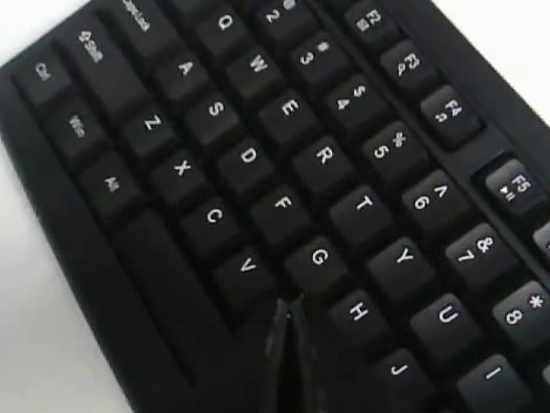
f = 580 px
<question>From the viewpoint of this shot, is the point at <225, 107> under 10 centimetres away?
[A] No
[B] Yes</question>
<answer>[A]</answer>
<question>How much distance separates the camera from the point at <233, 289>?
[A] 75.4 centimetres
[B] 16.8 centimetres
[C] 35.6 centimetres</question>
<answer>[B]</answer>
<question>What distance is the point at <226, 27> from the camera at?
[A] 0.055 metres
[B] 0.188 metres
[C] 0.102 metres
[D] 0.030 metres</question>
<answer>[B]</answer>
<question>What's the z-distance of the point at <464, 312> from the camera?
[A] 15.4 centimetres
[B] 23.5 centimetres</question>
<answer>[A]</answer>
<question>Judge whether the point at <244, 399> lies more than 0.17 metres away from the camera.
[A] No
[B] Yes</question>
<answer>[A]</answer>
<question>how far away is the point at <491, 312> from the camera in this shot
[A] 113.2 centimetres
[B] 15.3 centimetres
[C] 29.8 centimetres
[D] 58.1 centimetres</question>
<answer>[B]</answer>
